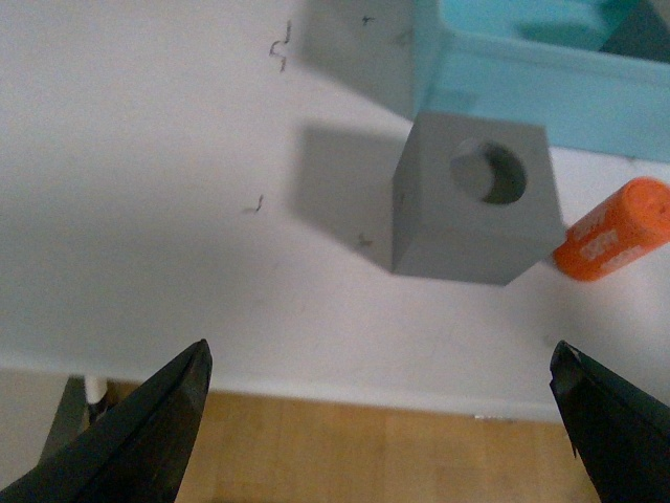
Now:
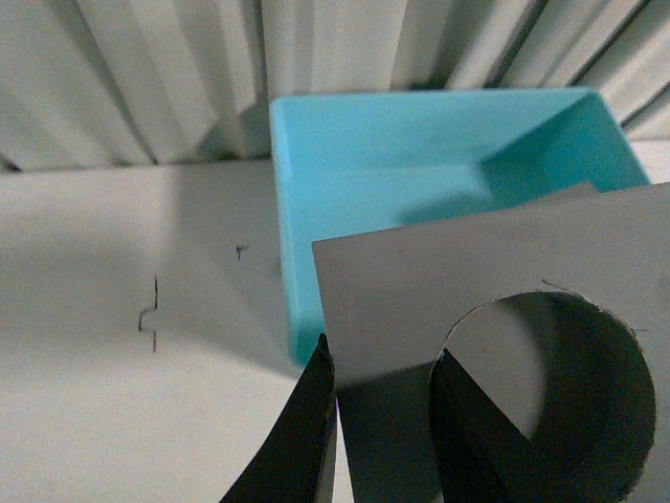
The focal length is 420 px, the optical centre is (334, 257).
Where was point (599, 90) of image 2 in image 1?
out of view
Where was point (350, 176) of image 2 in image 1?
out of view
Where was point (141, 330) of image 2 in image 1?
[273, 54]
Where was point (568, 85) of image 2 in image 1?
out of view
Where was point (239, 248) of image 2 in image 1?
[366, 18]
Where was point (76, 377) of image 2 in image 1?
[214, 73]
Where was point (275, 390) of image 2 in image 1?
[388, 121]
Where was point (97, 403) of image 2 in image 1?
[230, 94]
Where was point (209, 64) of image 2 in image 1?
out of view
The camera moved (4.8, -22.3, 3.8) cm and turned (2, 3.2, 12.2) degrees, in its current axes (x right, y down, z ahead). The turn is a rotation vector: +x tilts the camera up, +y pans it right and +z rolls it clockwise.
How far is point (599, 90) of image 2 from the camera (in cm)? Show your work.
In image 1: out of view, so can't triangulate
Depth: about 40.5 cm
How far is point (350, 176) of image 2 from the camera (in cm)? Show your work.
In image 1: out of view, so can't triangulate
Depth: about 44.4 cm
